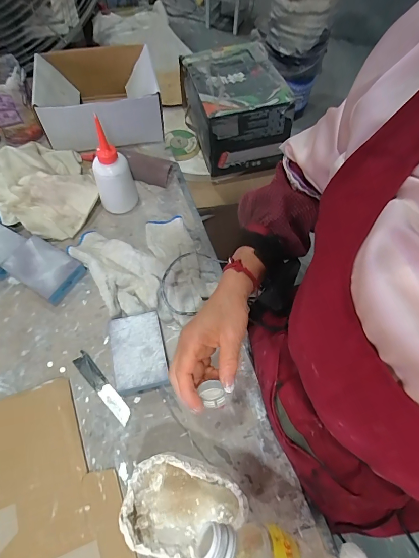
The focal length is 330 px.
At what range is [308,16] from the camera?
1.49 meters

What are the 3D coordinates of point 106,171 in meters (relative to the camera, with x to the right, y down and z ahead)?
(-0.155, -0.162, 0.504)

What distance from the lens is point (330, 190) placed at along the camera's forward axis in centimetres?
24.6

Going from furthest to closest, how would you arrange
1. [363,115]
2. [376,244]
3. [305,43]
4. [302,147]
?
[305,43] > [302,147] > [363,115] > [376,244]

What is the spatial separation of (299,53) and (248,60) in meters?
1.04

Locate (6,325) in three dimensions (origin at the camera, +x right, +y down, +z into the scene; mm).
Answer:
(-290, 67, 475)

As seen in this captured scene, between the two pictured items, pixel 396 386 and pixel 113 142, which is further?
pixel 113 142

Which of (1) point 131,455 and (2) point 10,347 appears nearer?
(1) point 131,455

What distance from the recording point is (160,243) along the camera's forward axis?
528mm

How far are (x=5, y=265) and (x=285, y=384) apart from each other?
1.411ft

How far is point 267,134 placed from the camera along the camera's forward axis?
80.0cm

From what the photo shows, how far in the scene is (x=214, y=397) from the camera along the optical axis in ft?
1.11

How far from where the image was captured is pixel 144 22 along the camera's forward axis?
1.41 m

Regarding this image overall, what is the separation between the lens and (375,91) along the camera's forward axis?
0.21 metres

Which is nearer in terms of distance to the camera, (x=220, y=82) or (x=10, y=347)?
(x=10, y=347)

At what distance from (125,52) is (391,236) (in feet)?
2.27

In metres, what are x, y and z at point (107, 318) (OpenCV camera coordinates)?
(-0.149, 0.057, 0.486)

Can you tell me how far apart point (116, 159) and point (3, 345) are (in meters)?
0.31

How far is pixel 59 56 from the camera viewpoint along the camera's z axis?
2.050ft

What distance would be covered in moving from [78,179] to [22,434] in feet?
1.25

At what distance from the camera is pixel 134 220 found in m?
0.57

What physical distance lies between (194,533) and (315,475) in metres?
0.14

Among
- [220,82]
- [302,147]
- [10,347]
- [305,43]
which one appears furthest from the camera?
[305,43]
